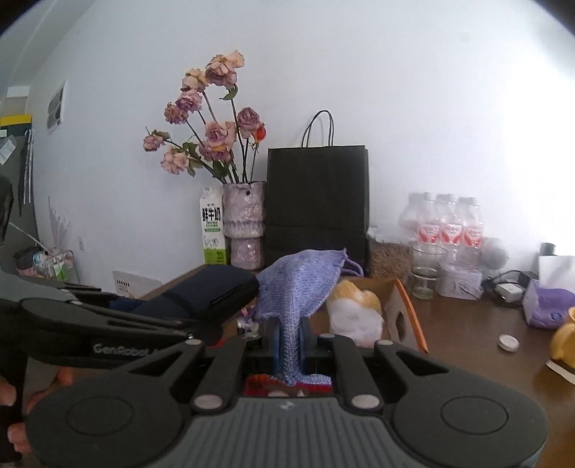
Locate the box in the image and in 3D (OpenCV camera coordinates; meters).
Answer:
(406,317), at (0.174, 0.085, 0.360)

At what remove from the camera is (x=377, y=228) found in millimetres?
657

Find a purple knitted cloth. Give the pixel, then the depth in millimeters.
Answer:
(300, 284), 154 millimeters

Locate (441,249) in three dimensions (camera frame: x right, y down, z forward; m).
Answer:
(0.374, -0.024, 0.575)

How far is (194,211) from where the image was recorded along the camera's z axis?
89.9 centimetres

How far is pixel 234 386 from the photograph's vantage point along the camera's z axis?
6.3 centimetres

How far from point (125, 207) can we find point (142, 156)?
263mm

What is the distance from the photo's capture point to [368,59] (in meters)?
0.549

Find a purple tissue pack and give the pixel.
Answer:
[546, 306]

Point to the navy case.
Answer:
[201,292]

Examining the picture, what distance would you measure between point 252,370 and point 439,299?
0.566 metres

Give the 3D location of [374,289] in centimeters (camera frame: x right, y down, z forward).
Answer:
(15.9, 5.6, 47.6)

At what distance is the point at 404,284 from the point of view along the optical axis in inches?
23.57

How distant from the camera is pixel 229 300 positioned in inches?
7.79

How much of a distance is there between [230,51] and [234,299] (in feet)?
2.854

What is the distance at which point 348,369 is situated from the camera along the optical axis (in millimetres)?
72

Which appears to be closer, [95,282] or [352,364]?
[352,364]

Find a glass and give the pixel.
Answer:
(426, 266)

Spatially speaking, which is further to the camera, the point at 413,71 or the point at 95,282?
the point at 95,282

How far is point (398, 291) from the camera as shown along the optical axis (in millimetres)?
433

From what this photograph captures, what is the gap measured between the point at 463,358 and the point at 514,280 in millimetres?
407

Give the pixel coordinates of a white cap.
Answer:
(507,342)
